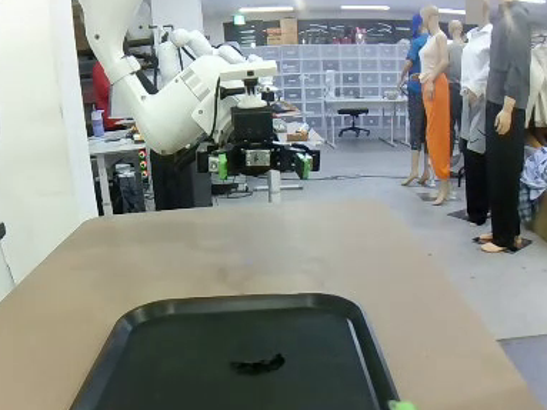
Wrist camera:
Along the camera's viewing axis, pixel 546,109 is 3.86 meters out.
Comparing pixel 244,236 and pixel 74,187, the more distant object is pixel 74,187.
Relative to the camera, pixel 469,216 is deeper than pixel 107,65 by 2.96 meters.
The estimated depth of pixel 542,97 from the camera is 3.83 meters.
